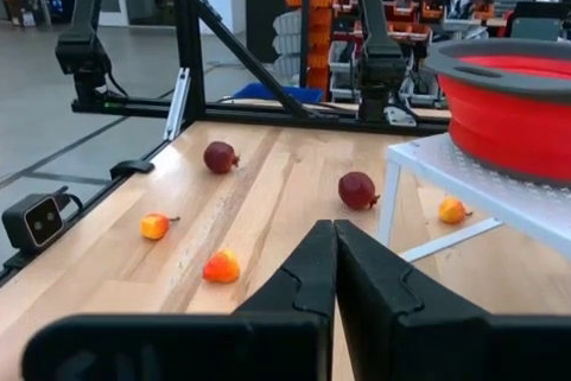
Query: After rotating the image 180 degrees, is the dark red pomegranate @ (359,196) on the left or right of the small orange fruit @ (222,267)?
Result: left
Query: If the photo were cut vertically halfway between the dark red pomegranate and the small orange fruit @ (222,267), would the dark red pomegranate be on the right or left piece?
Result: right
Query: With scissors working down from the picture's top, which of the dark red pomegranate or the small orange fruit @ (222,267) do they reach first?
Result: the dark red pomegranate
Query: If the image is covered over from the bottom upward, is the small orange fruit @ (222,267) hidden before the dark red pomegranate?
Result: yes
